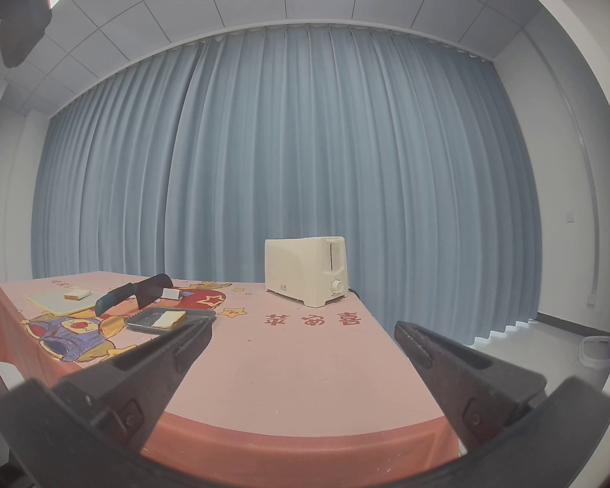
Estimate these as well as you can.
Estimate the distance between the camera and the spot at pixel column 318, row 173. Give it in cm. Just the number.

114.9

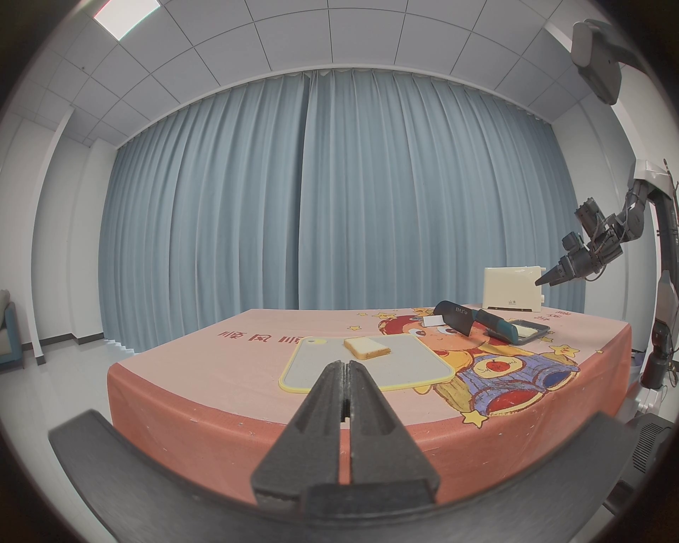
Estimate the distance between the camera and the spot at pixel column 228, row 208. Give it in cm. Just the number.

123.7

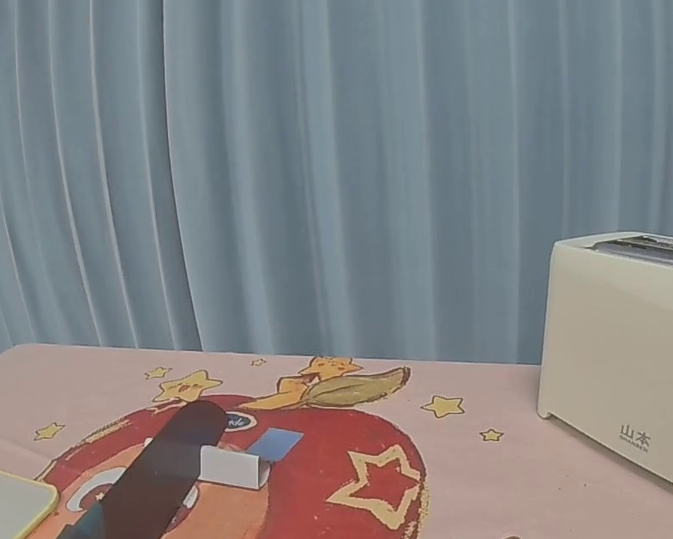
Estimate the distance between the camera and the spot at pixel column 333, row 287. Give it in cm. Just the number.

106.9

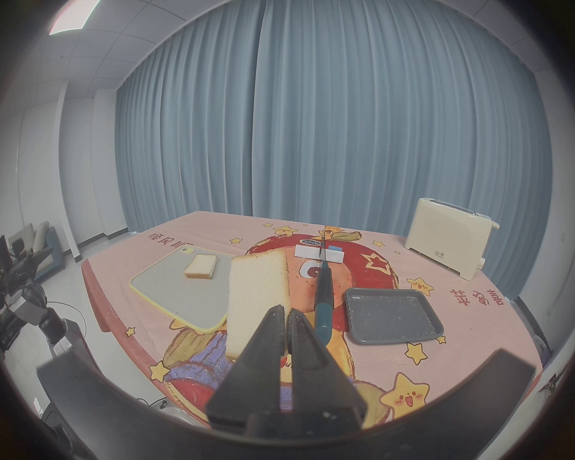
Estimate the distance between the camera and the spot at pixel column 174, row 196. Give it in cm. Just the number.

144.7

